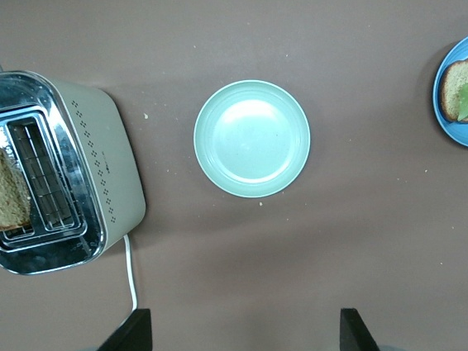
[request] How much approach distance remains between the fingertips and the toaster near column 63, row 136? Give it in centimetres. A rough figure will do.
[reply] 23 cm.
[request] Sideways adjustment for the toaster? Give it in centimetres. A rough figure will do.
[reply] Left by 24 cm.
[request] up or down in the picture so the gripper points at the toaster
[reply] Up.
